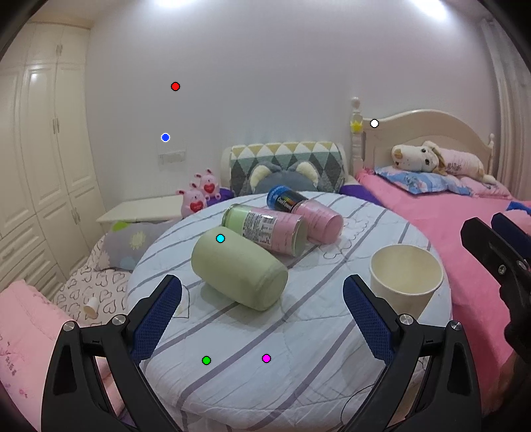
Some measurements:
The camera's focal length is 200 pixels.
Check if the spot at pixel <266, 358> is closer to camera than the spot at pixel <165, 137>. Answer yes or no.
Yes.

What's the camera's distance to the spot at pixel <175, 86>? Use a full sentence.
The spot at pixel <175, 86> appears at a camera distance of 1119 mm.

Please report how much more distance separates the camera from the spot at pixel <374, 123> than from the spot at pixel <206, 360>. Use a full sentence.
Along the optical axis, the spot at pixel <374, 123> lies beyond the spot at pixel <206, 360> by 912 mm.

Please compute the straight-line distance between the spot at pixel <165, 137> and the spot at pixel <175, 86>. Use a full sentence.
The spot at pixel <165, 137> and the spot at pixel <175, 86> are 391 mm apart.

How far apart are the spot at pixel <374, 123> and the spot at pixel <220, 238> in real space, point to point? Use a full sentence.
In the real scene, the spot at pixel <374, 123> and the spot at pixel <220, 238> are separated by 1311 mm, point to point.

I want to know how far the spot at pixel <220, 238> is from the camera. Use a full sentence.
From where the picture was taken, the spot at pixel <220, 238> is about 242 mm away.

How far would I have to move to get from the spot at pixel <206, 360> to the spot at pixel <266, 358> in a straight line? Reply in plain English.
Straight-line distance, the spot at pixel <206, 360> to the spot at pixel <266, 358>: 60 mm.

